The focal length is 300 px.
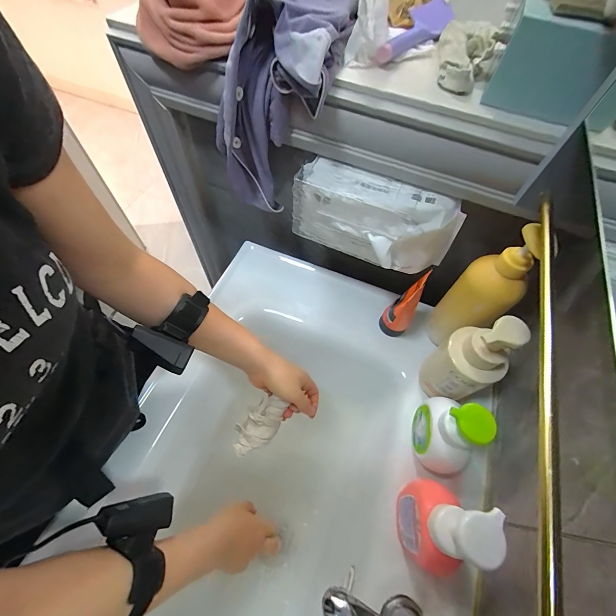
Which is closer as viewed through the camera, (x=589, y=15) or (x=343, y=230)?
(x=589, y=15)

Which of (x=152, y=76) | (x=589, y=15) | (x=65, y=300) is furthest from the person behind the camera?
(x=152, y=76)

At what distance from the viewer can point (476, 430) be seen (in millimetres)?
332

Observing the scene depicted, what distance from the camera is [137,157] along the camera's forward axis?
201.4 centimetres

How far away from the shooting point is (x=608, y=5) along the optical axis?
0.270 m

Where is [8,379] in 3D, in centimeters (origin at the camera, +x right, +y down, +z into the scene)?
(-19.5, 4.7, 19.8)

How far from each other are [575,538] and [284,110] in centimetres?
53.9

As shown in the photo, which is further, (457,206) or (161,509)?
(457,206)

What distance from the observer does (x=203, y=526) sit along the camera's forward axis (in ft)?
1.260

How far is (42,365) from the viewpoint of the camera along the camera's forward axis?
8.66 inches

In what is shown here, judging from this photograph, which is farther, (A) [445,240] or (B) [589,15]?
(A) [445,240]

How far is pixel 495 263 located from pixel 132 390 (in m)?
0.498

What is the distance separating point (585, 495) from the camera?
26.3cm

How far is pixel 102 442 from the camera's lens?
1.142ft

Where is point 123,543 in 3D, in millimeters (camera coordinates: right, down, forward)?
(-186, 237, 304)

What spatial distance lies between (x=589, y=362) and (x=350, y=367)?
0.329m

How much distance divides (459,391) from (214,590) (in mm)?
475

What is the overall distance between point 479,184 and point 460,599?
0.484 m

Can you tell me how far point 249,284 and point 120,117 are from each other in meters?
2.032

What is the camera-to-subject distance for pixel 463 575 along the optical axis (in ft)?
1.138

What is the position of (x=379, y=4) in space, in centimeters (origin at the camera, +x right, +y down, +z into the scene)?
(8.2, -34.6, 34.5)

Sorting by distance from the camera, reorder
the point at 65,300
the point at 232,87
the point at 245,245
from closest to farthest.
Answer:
the point at 65,300 < the point at 232,87 < the point at 245,245

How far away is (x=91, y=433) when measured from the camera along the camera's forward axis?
1.107ft
